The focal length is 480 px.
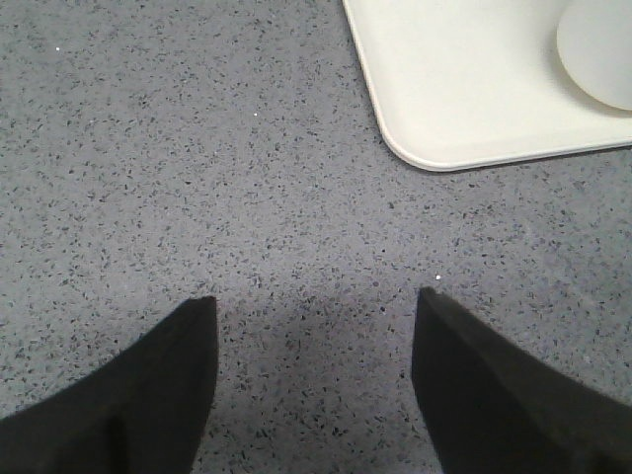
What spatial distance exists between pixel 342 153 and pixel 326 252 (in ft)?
0.21

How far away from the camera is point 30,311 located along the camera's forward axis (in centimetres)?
23.8

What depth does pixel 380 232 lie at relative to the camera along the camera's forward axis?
266 millimetres

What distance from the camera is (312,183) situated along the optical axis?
0.910ft

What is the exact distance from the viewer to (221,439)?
21.8cm

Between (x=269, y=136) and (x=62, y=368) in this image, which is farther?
(x=269, y=136)

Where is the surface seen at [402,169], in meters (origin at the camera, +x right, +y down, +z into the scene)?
(0.050, -0.027, 0.285)

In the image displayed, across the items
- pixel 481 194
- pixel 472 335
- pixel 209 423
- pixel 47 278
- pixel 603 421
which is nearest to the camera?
pixel 603 421

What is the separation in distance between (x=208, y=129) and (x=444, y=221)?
0.484 feet

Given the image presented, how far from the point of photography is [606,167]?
0.29 m

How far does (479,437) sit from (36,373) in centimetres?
21.4

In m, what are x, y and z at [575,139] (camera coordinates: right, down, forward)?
(0.158, -0.046, 0.298)

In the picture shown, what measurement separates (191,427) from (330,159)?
8.12 inches

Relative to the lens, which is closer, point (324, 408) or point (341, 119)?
point (324, 408)

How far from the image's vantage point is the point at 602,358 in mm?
243

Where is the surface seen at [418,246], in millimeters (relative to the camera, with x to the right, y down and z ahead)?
(55, 17, 264)

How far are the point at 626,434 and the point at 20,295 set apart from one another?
258 mm

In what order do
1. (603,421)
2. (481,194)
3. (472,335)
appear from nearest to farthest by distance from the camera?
(603,421) < (472,335) < (481,194)

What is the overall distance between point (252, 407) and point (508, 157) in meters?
0.20

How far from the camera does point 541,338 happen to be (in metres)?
0.25

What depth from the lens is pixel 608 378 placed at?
0.784 feet

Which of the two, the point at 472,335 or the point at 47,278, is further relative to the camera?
the point at 47,278

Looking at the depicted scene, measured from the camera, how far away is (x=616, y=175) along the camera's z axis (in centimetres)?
29.1
